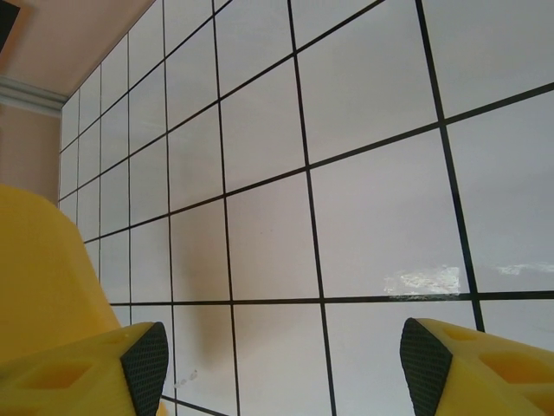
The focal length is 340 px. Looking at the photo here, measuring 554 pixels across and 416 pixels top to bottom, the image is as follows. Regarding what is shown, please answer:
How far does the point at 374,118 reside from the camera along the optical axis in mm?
230

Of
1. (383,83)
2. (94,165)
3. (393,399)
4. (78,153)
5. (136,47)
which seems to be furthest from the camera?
(78,153)

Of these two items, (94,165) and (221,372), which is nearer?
(221,372)

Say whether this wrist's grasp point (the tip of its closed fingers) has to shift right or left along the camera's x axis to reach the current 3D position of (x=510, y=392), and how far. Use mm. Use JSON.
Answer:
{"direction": "right", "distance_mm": 37}

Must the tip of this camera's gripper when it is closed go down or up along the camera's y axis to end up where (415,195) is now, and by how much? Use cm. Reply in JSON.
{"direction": "up", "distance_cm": 4.4}

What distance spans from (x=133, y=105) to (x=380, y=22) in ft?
1.204

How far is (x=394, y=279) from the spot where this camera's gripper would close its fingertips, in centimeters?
14.0

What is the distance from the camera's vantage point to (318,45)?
0.875 feet

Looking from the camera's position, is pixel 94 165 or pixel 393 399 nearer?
pixel 393 399

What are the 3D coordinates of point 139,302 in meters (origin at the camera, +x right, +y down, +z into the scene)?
(-0.171, 0.113, 0.425)

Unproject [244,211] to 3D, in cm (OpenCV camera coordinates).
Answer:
(-2.9, -0.1, 31.0)

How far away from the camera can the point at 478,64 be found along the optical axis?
190 mm

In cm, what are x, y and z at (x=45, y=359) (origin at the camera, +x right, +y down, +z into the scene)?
(-4.8, 3.0, 7.0)

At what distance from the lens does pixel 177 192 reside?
0.386m

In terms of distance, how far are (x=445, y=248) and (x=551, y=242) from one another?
4.8 cm

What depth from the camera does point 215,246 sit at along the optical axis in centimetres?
33.3

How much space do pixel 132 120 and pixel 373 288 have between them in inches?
16.16

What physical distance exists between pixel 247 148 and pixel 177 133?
125mm

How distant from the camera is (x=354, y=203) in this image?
0.236m

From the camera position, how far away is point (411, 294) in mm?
205

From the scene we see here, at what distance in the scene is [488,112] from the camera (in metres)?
0.185

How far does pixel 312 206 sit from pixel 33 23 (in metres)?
0.572

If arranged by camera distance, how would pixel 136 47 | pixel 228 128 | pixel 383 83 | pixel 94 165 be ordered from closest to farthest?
pixel 383 83
pixel 228 128
pixel 136 47
pixel 94 165

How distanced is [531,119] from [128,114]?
0.475 meters

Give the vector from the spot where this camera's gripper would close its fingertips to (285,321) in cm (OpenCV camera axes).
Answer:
(0.5, 5.1, 17.6)

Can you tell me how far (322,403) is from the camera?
9.45 inches

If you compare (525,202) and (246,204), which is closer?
(525,202)
